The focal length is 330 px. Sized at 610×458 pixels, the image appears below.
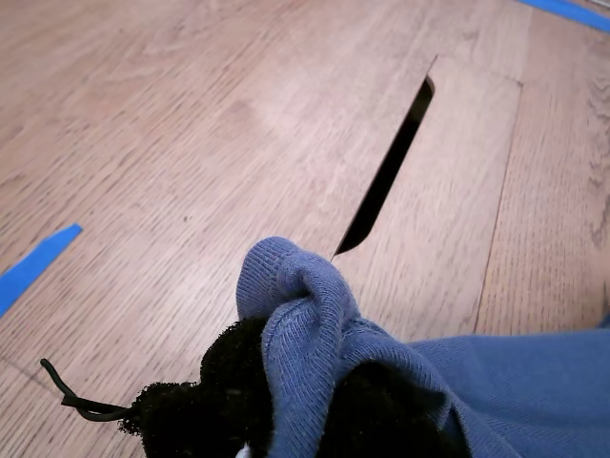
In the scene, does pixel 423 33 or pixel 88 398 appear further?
pixel 423 33

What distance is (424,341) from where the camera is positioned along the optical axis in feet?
0.529

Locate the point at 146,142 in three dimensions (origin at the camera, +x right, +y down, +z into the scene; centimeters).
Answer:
(-11.0, -5.7, 22.8)

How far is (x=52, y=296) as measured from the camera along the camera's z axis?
0.538 ft

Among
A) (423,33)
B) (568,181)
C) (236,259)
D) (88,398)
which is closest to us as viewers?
(88,398)

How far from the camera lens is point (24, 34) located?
0.945 feet

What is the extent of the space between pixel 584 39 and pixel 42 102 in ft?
1.761

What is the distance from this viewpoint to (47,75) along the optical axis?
258 mm

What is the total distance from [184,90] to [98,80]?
6.7 centimetres

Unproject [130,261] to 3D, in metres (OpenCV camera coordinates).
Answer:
(-0.095, 0.019, 0.178)

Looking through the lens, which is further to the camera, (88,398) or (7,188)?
(7,188)

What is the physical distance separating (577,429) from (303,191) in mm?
180

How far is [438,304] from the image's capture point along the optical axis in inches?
7.15

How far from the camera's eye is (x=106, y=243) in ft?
0.600

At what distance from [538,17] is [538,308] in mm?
386

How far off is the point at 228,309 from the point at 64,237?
0.101 meters

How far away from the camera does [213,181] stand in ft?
0.705

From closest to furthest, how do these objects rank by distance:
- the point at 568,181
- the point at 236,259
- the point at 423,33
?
the point at 236,259, the point at 568,181, the point at 423,33

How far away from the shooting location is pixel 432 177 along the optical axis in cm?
23.4

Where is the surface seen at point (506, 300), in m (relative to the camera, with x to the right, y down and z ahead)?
(0.111, 0.041, 0.186)

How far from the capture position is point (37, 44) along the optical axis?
28.1cm

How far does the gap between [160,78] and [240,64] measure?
0.222ft
